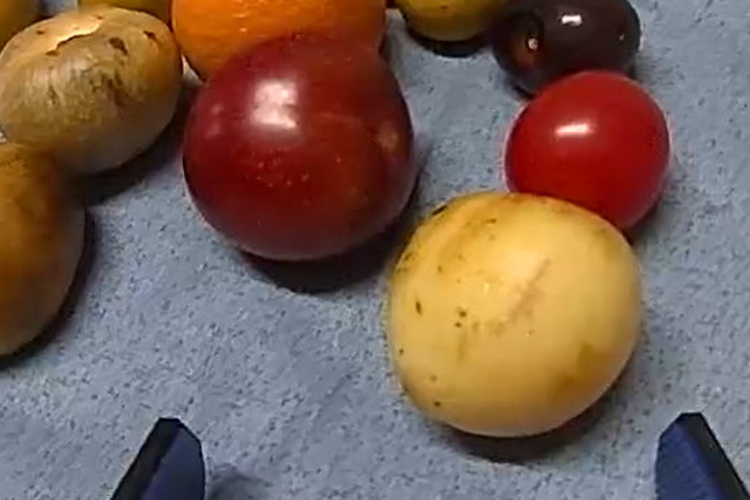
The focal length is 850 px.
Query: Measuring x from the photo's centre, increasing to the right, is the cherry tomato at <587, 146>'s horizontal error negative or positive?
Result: positive
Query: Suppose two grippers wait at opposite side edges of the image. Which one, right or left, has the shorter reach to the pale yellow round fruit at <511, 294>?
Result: right
